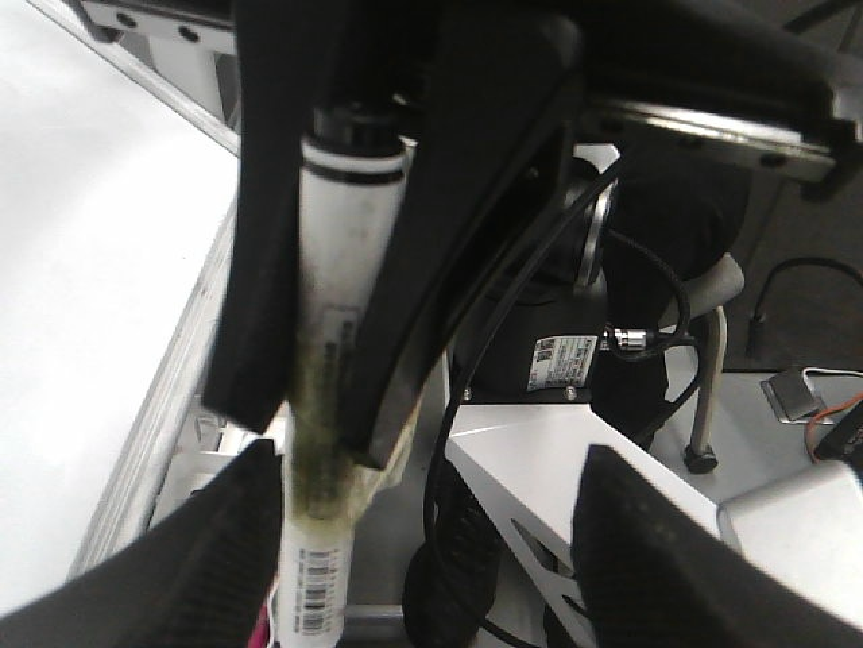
forward gripper travel left to the marker: 0.9 centimetres
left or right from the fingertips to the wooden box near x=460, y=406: not in view
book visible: no
